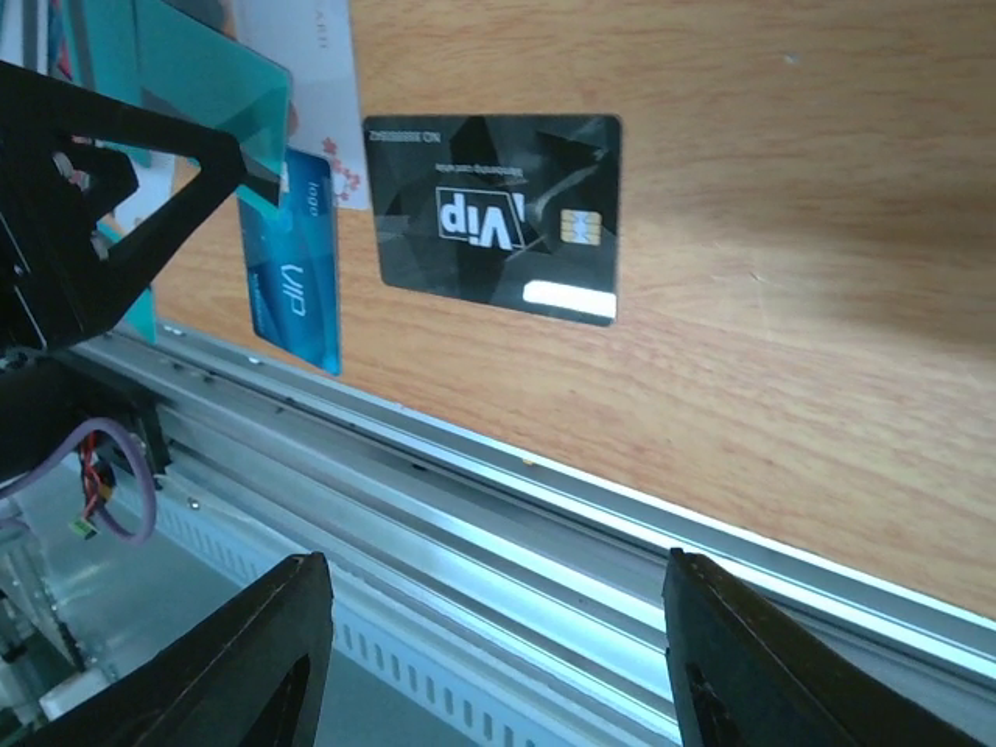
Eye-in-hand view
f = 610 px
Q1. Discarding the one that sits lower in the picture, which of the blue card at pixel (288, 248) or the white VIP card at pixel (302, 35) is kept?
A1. The white VIP card

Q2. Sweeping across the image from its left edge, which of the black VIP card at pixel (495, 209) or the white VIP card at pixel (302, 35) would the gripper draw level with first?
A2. The white VIP card

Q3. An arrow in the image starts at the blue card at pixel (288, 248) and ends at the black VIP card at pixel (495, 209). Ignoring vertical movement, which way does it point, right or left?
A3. Right

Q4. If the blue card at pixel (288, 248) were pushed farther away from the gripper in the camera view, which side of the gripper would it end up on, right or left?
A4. Left

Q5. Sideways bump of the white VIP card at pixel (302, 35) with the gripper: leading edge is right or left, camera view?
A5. Left

